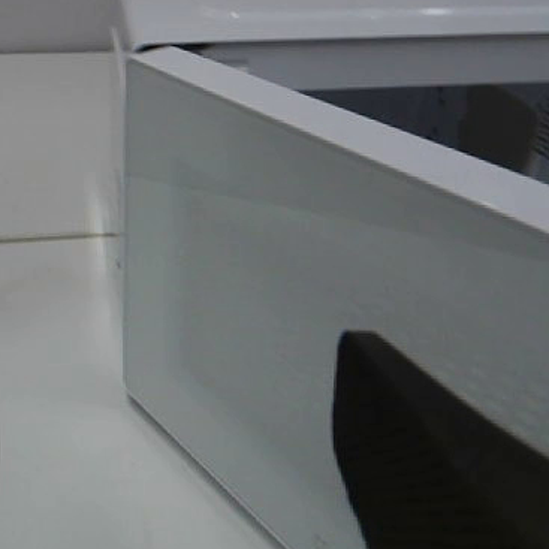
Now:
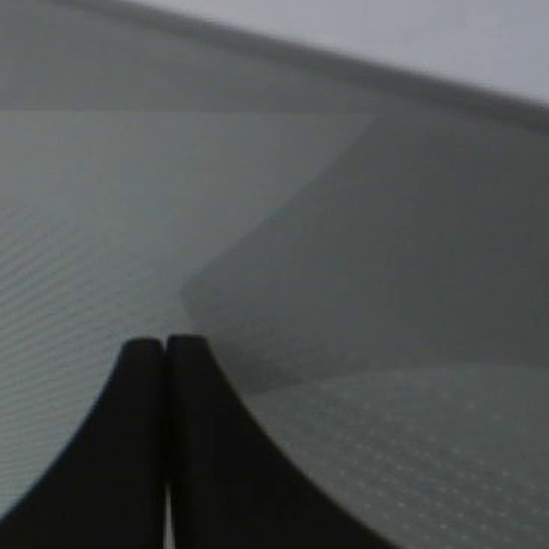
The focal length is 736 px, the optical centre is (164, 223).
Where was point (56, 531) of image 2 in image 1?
on the gripper
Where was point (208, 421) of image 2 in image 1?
on the gripper
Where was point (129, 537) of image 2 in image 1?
on the gripper
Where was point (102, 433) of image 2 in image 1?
on the gripper
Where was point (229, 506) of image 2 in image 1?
on the gripper
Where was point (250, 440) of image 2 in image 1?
on the gripper
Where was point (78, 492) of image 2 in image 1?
on the gripper
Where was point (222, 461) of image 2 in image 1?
on the gripper
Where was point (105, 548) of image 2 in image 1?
on the gripper
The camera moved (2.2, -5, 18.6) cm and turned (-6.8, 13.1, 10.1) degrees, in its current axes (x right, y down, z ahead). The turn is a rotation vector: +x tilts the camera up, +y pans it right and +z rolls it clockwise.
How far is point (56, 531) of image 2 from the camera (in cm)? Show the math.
Match in image 1: it moves with the camera, so can't triangulate
Depth ≈ 6.9 cm
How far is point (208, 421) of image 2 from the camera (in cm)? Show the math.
Match in image 1: it moves with the camera, so can't triangulate
Depth ≈ 9.1 cm
